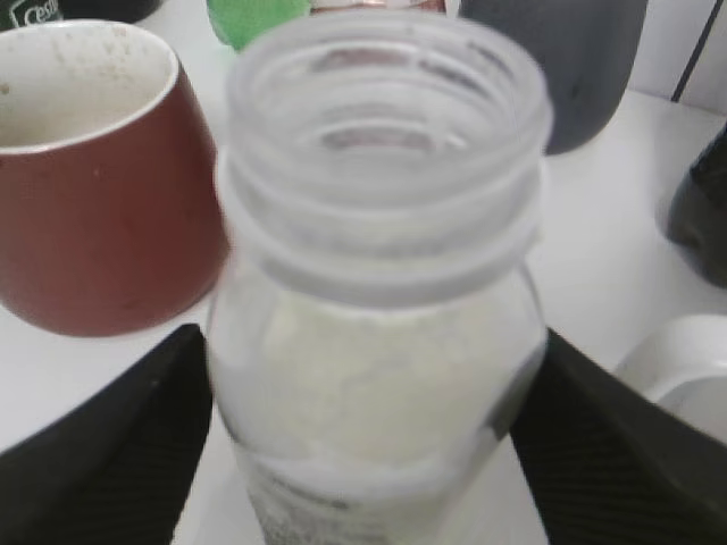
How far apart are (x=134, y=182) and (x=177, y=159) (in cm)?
1.6

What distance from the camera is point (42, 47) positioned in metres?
0.192

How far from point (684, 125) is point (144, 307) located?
28.6 cm

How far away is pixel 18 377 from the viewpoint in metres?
0.189

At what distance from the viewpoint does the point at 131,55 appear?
194 millimetres

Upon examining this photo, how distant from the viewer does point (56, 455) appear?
0.243ft

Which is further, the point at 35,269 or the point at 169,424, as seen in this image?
the point at 35,269

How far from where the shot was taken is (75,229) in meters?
0.158

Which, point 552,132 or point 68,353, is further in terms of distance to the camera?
point 552,132

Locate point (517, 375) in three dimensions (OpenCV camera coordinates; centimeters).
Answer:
(3.0, 2.5, 11.2)

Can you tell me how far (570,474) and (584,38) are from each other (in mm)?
200

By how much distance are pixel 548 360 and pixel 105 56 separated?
0.181 meters

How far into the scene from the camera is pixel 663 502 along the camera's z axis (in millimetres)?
63

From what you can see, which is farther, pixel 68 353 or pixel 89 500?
pixel 68 353

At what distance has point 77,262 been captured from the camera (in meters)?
0.166

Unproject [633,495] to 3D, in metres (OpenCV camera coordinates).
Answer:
(0.033, 0.030, 0.070)

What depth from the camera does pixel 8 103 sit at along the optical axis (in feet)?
0.631
